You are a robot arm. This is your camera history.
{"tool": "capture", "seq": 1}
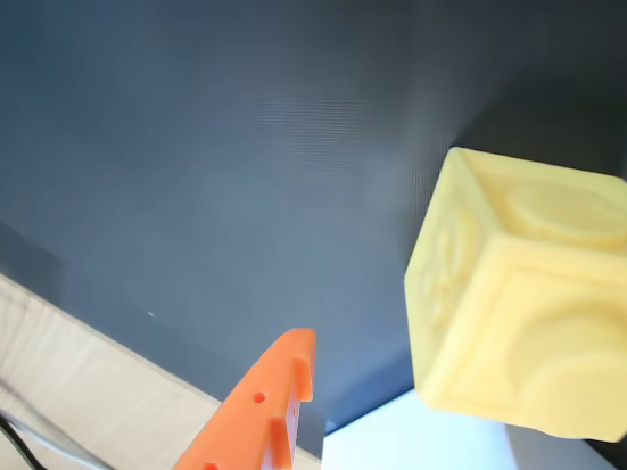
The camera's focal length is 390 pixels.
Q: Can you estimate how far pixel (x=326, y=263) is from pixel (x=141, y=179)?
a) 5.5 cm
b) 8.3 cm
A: b) 8.3 cm
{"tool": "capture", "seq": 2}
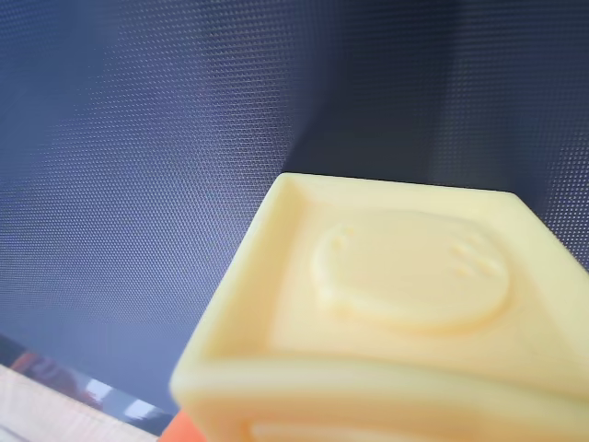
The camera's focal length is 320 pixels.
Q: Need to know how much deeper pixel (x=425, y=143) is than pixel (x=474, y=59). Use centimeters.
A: 2.1 cm
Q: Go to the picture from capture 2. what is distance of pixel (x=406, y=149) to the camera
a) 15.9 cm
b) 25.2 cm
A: a) 15.9 cm
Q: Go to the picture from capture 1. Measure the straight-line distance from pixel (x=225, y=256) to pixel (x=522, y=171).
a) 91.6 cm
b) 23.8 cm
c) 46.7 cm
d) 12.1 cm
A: d) 12.1 cm
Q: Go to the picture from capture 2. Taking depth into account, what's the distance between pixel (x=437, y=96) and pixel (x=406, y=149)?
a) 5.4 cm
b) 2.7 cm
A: b) 2.7 cm
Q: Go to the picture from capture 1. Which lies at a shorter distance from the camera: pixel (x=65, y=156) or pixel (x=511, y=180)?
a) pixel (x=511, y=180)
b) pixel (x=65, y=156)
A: a) pixel (x=511, y=180)
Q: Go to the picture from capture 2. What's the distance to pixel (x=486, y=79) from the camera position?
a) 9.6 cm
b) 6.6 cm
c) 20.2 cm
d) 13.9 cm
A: d) 13.9 cm
